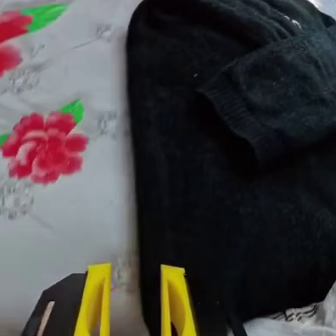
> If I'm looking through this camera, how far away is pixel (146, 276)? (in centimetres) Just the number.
15.9
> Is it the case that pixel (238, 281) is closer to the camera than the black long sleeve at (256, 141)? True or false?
True
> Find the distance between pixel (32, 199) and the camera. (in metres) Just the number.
0.165
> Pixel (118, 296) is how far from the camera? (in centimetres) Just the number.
15.5
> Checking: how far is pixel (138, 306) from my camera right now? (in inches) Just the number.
6.2
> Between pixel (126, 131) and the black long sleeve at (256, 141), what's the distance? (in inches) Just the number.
4.6
